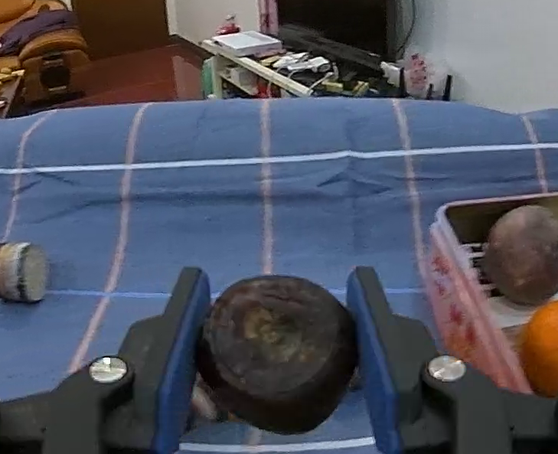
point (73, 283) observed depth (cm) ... 26.1
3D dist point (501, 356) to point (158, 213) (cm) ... 21.3
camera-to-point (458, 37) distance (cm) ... 131.8
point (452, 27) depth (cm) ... 132.4
